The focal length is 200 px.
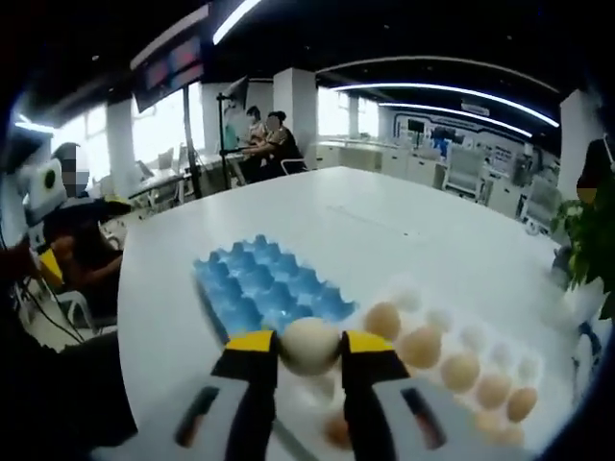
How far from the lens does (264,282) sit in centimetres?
27.3

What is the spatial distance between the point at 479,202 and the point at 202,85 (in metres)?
5.55

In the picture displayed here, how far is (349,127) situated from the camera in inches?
224.04

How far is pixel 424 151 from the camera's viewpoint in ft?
7.43

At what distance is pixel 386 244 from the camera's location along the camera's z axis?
406mm

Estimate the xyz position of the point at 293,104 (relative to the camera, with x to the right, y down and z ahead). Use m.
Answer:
(-0.360, -2.879, 3.668)

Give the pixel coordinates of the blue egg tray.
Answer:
[260, 290]

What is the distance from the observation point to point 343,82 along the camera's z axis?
4.42m

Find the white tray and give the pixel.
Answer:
(472, 341)

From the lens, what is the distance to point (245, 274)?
27.6 centimetres

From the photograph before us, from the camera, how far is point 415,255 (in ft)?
1.19

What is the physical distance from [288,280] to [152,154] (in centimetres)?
463.9

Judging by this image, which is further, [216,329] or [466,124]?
[466,124]

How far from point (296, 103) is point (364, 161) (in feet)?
6.82

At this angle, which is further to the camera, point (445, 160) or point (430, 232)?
point (445, 160)

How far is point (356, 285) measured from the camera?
302 millimetres

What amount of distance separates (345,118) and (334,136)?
2.594 ft

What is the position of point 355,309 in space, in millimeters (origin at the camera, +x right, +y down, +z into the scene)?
(52, 84, 220)

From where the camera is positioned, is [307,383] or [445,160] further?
[445,160]
